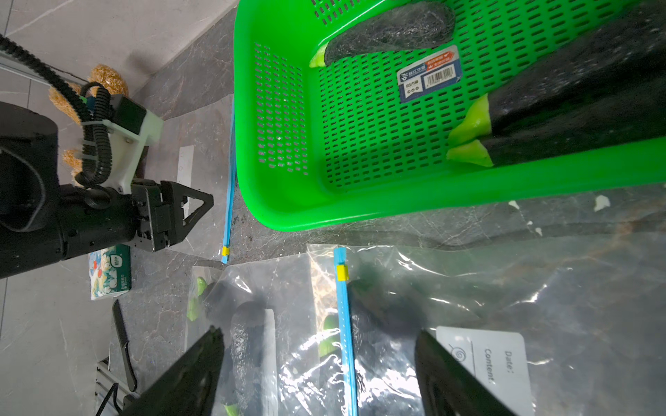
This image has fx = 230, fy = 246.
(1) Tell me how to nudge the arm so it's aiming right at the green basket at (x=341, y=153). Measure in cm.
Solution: Right: 2.1 cm / up: 2.0 cm.
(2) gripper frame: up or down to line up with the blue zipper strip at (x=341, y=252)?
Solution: Down.
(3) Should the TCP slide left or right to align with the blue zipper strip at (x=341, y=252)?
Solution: Right.
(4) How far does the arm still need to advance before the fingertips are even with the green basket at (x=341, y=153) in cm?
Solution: 20.9 cm.
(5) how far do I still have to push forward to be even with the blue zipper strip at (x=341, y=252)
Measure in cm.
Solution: 12.5 cm.
